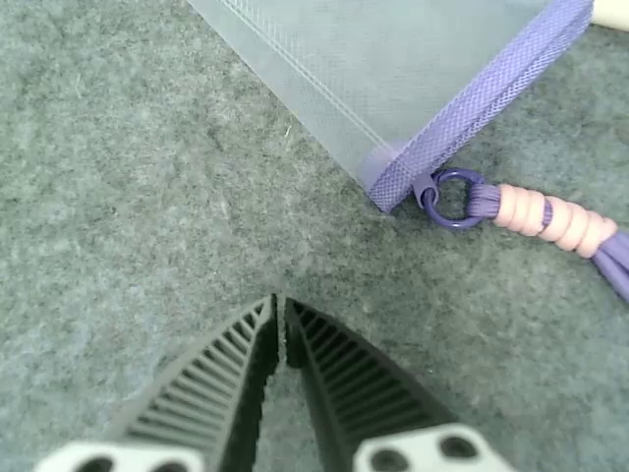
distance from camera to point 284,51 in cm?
18.0 cm
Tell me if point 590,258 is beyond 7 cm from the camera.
yes
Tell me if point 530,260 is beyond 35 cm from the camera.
no
